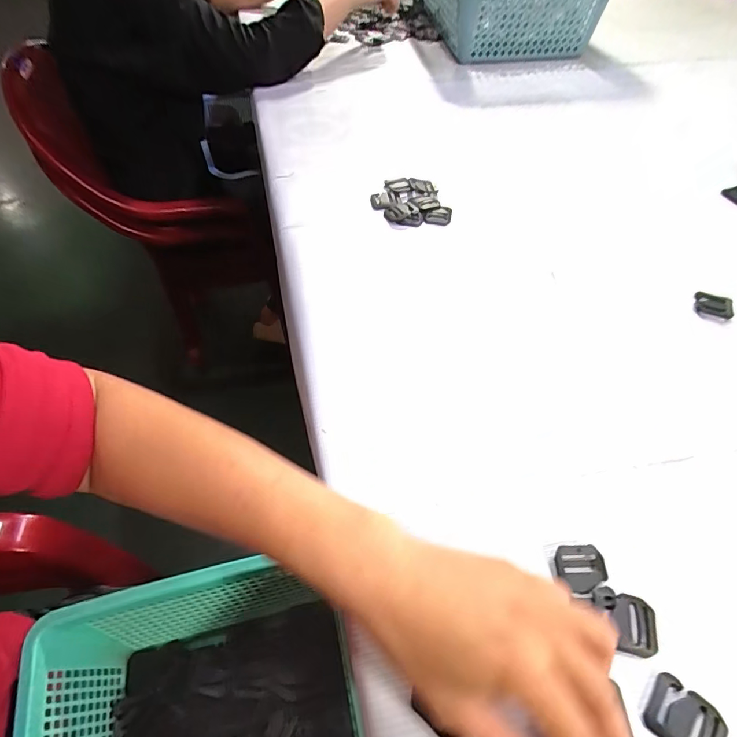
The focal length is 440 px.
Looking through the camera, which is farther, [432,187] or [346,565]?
[432,187]

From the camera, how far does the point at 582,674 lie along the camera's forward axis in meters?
0.188

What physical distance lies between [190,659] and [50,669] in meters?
0.101

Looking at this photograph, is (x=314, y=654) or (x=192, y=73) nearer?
(x=314, y=654)

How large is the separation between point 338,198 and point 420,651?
1.591ft

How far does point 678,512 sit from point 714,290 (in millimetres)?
254

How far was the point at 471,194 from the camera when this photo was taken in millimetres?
559

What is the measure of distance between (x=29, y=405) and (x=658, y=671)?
1.198 ft

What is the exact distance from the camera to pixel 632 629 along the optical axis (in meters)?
0.251

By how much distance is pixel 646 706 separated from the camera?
23.0 centimetres

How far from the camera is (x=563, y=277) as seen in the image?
46.8 cm

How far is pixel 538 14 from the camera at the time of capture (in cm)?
82.3

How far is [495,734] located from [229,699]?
254mm

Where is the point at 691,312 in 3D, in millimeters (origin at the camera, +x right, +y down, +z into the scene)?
(301, -52, 423)

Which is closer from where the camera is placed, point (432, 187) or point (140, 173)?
point (432, 187)

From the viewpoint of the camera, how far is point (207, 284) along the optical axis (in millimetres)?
1186

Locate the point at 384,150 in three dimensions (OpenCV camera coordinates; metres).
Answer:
(0.023, -0.311, 0.643)

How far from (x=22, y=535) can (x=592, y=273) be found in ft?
2.015

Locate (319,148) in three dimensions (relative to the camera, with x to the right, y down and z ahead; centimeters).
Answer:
(-6.9, -30.4, 62.0)

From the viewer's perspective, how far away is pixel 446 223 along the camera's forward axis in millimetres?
509

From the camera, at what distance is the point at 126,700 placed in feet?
1.149

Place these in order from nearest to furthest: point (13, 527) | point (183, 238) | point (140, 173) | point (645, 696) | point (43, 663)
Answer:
point (645, 696)
point (43, 663)
point (13, 527)
point (183, 238)
point (140, 173)

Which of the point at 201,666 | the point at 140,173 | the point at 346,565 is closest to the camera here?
the point at 346,565
